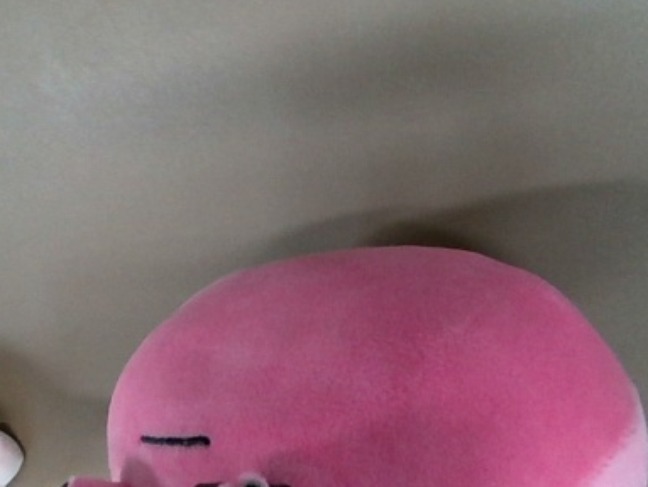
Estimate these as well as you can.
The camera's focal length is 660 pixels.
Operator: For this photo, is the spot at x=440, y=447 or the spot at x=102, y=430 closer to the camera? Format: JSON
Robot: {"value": "spot at x=440, y=447"}
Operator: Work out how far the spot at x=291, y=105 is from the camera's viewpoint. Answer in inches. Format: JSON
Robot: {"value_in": 12.0}
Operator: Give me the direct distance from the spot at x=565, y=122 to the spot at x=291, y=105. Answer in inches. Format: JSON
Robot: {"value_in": 4.6}
